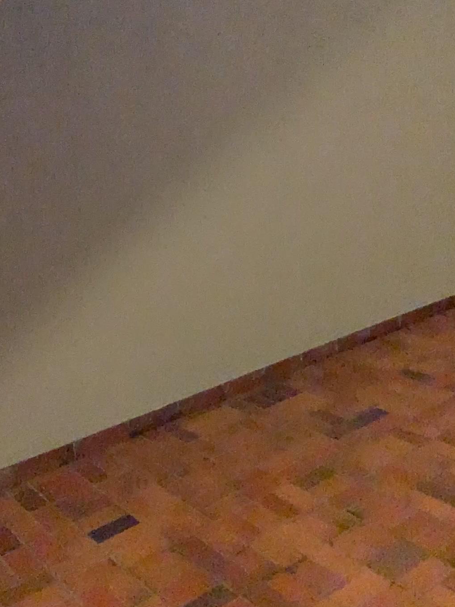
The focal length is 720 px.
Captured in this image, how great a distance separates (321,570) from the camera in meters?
2.52

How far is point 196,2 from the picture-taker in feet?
11.5

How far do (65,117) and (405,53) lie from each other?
2425 millimetres

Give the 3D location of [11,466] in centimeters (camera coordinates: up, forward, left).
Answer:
(-75, 333, 99)

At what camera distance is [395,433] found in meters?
3.42

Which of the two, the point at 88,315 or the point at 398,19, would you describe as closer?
the point at 88,315

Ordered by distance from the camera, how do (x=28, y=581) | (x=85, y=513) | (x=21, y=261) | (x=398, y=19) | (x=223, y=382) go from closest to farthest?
(x=28, y=581) → (x=85, y=513) → (x=21, y=261) → (x=223, y=382) → (x=398, y=19)

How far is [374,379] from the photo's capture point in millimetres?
4031

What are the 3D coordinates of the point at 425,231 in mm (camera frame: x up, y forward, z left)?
(495, 4966, -1354)

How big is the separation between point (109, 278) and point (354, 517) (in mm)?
1552

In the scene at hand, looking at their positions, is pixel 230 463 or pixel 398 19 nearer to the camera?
pixel 230 463

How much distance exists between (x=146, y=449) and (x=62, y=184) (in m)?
1.31

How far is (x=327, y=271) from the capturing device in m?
4.41

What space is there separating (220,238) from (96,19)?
1283 millimetres

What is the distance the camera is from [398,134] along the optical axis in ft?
15.1

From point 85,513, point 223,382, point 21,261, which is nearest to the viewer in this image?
point 85,513

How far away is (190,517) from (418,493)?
906 millimetres

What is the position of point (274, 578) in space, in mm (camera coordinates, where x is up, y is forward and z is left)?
(-924, 2507, -156)

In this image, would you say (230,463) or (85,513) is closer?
(85,513)

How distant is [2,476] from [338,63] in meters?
2.90

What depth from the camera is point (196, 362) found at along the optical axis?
12.8 feet

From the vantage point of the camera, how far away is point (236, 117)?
3784mm

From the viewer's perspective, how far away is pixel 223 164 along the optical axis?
378 centimetres
